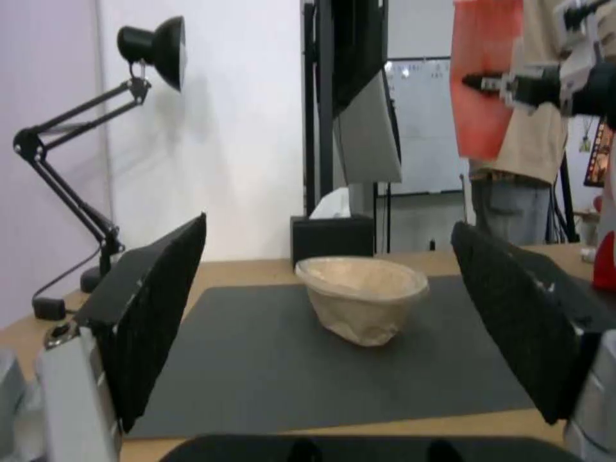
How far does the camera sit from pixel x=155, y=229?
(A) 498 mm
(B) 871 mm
B
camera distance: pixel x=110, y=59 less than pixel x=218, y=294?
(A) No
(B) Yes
A
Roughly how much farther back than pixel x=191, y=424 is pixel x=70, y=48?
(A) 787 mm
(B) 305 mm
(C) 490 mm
C
